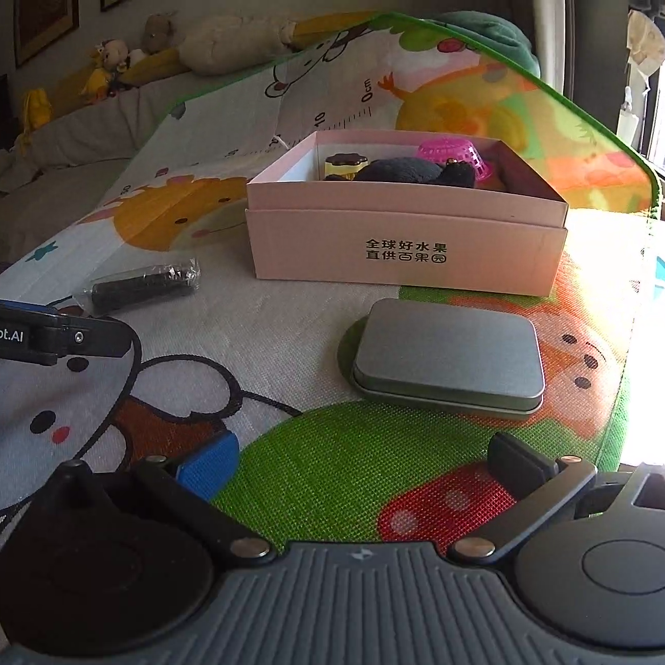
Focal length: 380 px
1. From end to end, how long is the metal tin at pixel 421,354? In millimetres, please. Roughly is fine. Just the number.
87
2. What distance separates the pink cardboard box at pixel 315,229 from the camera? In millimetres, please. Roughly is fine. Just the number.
230
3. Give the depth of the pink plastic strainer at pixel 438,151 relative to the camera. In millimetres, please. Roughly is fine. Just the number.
291
